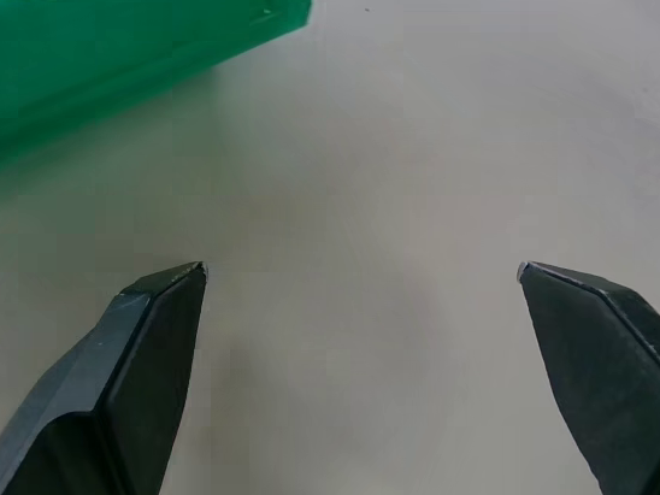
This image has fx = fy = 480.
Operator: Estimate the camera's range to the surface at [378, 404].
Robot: around 122 mm
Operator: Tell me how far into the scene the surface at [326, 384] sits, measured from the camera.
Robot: around 120 mm
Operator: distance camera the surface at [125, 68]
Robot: around 107 mm
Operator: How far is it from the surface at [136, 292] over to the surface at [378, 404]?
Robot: around 71 mm
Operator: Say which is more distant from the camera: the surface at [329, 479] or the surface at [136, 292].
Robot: the surface at [329, 479]
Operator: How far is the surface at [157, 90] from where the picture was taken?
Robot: around 114 mm
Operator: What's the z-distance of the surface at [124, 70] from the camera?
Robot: around 107 mm
